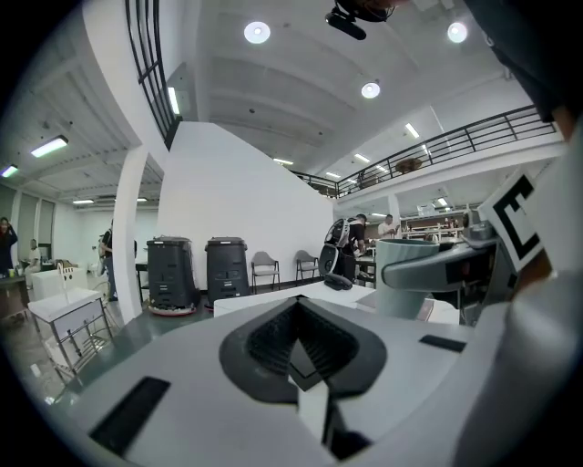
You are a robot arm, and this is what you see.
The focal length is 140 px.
> Please identify which of pixel (x=220, y=305) and pixel (x=220, y=159) is nearest the camera.
pixel (x=220, y=305)
> When you look at this photo, can you tell me which of the two, pixel (x=322, y=186) or pixel (x=263, y=244), is positioned farther away from the camera that took it?
pixel (x=322, y=186)
> Of pixel (x=315, y=188) and pixel (x=173, y=218), which sits deeper in the scene?
pixel (x=315, y=188)
> How much distance separates the camera from pixel (x=276, y=220)? [metres]
2.90
> In three-dimensional space, how far apart are pixel (x=315, y=188) and pixel (x=220, y=305)? [metres]
5.66
